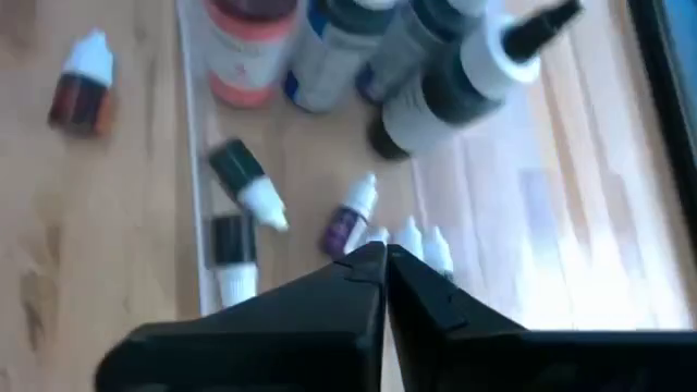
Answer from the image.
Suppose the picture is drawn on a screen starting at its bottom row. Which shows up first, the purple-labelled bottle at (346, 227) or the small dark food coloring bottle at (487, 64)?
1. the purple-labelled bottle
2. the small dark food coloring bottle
1
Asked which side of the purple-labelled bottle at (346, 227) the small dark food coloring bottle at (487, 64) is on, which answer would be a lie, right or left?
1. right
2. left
2
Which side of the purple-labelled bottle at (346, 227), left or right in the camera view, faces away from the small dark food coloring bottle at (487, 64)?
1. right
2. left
2
